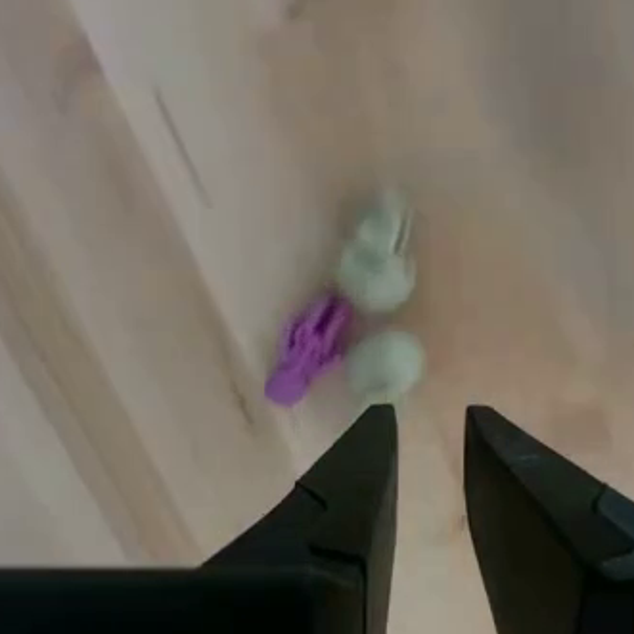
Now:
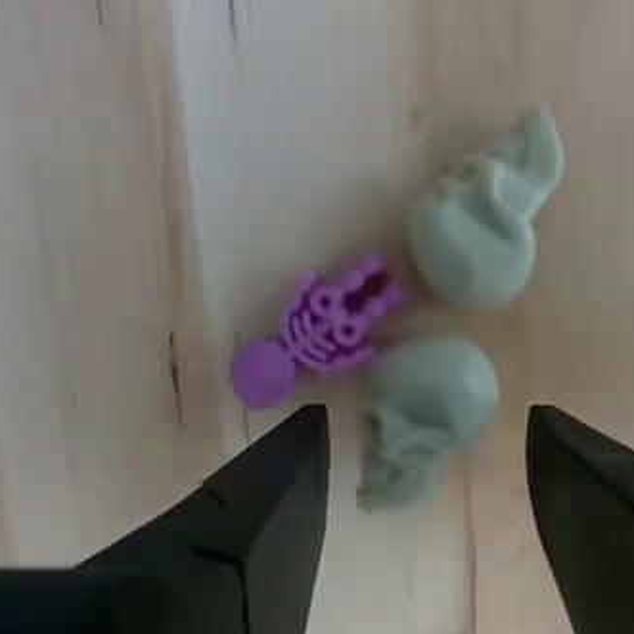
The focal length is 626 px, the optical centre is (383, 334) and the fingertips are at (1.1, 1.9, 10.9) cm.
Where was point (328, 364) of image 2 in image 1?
[319, 370]
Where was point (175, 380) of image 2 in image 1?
[242, 407]
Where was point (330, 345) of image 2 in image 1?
[316, 359]
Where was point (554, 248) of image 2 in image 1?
[429, 262]
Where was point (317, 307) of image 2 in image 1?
[300, 338]
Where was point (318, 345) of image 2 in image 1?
[309, 361]
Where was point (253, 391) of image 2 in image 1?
[284, 397]
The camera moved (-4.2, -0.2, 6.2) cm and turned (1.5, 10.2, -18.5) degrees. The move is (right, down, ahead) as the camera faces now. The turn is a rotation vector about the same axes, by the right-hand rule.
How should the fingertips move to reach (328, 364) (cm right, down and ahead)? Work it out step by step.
In image 1: (319, 370)
Lens distortion: small
Without the rotation = (319, 370) rotated by (-1.5, -10.2, 18.5) degrees = (194, 346)
Parallax in x = 194 - 328 = -134 px
Pixels from centre = 194 - 383 = -189 px
Depth = (focal length * move right - pixels from centre * move ahead) / parallax = (626 * (-4.2) - (-189) * 6.2) / (-134) = (-2629.2 - (-1171.8)) / (-134) = -1457.4 / (-134) = 10.9 cm
Right of the camera = (x - centre x) * depth / focal length = (328 - 383) * 10.9 / 626 = -1.0 cm
Down from the camera = (y - centre y) * depth / focal length = (364 - 334) * 10.9 / 626 = 0.5 cm
From the fingertips = (right, down, depth) - fingertips = (-1.0, 0.5, 10.9) - (1.1, 1.9, 10.9) = (-2.1, -1.4, 0.0) cm
Between the fingers? maybe
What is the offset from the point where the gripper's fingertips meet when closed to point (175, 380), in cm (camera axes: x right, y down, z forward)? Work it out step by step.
In image 1: (242, 407)
Lens distortion: small
Without the rotation = (242, 407) rotated by (-1.5, -10.2, 18.5) degrees = (100, 358)
Parallax in x = 100 - 175 = -75 px
Pixels from centre = 100 - 383 = -283 px
Depth = (focal length * move right - pixels from centre * move ahead) / parallax = (626 * (-4.2) - (-283) * 6.2) / (-75) = (-2629.2 - (-1754.6)) / (-75) = -874.6 / (-75) = 11.7 cm
Right of the camera = (x - centre x) * depth / focal length = (175 - 383) * 11.7 / 626 = -3.9 cm
Down from the camera = (y - centre y) * depth / focal length = (380 - 334) * 11.7 / 626 = 0.9 cm
From the fingertips = (right, down, depth) - fingertips = (-3.9, 0.9, 11.7) - (1.1, 1.9, 10.9) = (-5.0, -1.0, 0.8) cm
Between the fingers? maybe
